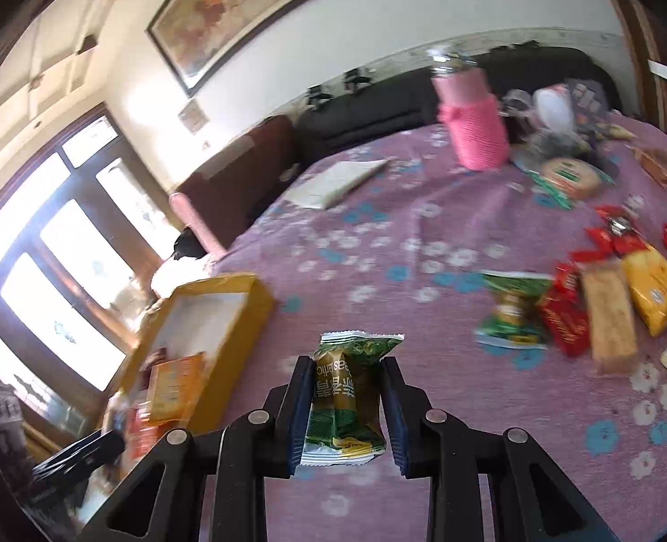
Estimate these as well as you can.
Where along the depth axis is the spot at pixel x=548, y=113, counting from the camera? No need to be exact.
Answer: Close to 30 centimeters.
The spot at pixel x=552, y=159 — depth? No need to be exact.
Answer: The spot at pixel x=552, y=159 sits about 26 centimeters away.
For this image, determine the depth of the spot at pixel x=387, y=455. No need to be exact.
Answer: The depth is 15 centimeters.
